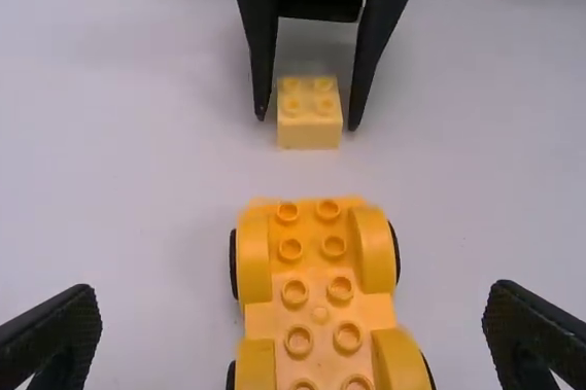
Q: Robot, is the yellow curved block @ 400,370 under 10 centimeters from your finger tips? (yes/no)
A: yes
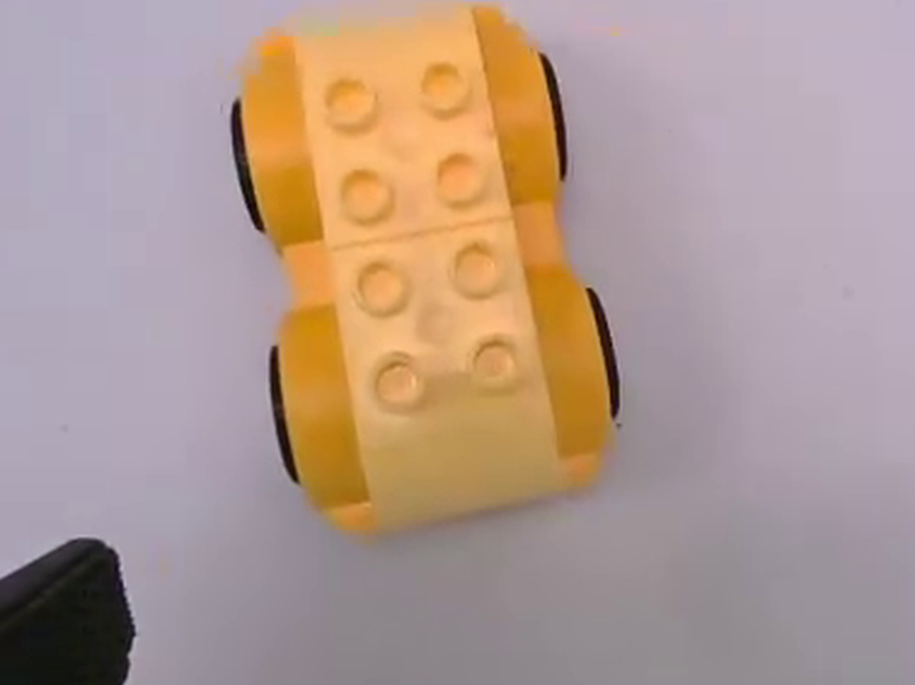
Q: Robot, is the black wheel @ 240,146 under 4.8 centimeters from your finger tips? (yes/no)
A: no
